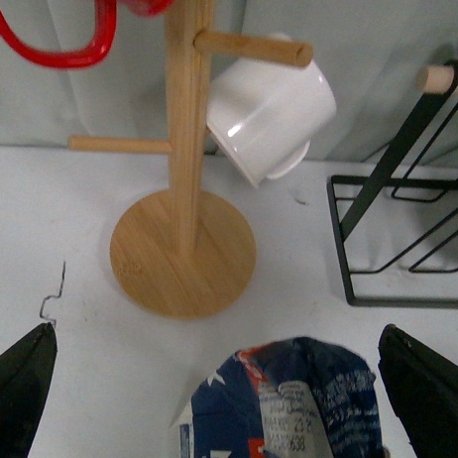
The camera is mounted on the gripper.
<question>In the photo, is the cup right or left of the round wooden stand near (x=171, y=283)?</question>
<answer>right</answer>
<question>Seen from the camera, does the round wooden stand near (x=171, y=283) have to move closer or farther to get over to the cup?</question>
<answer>closer</answer>
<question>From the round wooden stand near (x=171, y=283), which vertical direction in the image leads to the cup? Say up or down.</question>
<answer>up</answer>
